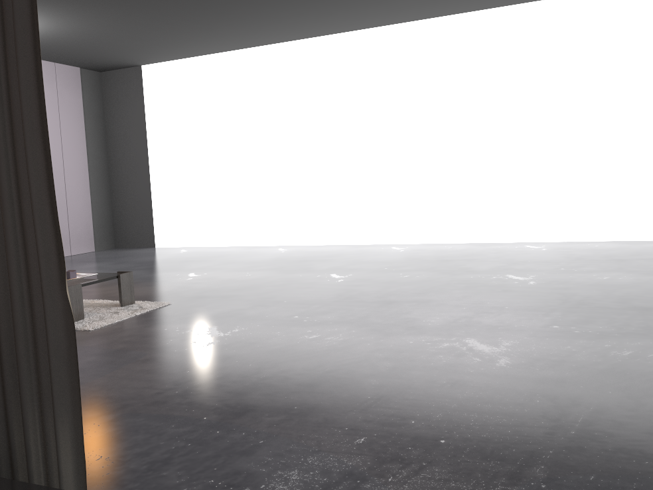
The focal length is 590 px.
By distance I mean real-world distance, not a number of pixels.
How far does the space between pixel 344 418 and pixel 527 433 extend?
0.68 metres

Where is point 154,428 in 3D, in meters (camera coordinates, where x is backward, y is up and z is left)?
(-2.36, -0.72, 0.68)

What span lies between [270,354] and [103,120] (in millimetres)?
7978

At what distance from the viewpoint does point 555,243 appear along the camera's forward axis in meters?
7.25

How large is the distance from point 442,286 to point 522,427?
2.78 m

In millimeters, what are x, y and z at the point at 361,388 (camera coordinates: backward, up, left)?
(-2664, -638, -156)

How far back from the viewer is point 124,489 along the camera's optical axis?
190 cm

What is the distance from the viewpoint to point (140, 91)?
378 inches

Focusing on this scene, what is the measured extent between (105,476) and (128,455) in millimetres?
146

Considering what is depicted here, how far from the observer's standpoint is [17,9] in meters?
1.37

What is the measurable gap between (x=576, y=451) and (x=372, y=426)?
0.71 metres

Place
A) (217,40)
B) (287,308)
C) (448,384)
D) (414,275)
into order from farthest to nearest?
1. (217,40)
2. (414,275)
3. (287,308)
4. (448,384)

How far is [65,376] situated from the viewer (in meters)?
1.48

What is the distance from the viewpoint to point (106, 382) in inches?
117

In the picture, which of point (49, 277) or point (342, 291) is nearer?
point (49, 277)

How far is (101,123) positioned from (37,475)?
9263 millimetres

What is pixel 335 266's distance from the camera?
6421 mm

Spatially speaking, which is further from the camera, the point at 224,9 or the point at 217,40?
the point at 217,40

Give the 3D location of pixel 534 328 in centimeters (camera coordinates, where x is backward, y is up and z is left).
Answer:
(-345, -49, -121)

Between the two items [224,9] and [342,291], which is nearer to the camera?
[342,291]

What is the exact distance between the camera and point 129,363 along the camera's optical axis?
10.7 ft

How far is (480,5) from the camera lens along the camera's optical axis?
717 centimetres

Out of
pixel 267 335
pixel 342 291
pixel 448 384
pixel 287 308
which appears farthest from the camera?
pixel 342 291
